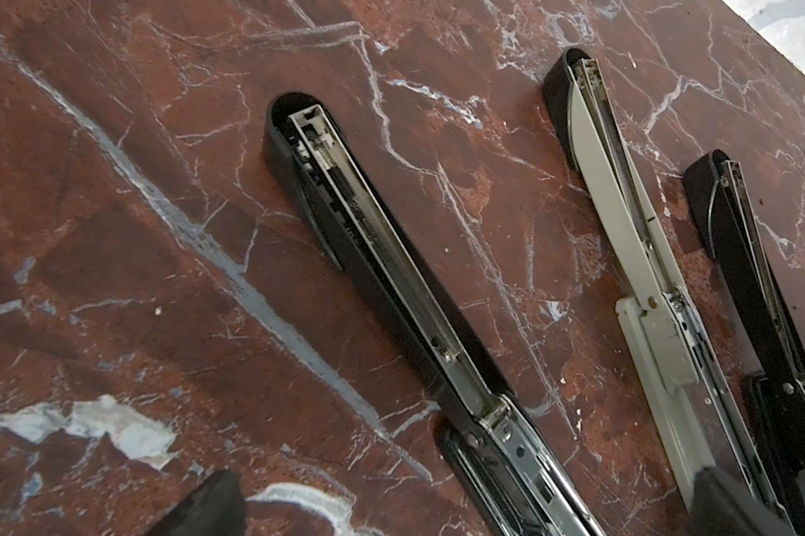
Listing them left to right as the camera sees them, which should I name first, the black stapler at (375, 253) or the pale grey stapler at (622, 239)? The black stapler.
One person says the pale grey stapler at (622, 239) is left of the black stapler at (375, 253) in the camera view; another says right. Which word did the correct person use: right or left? Right.
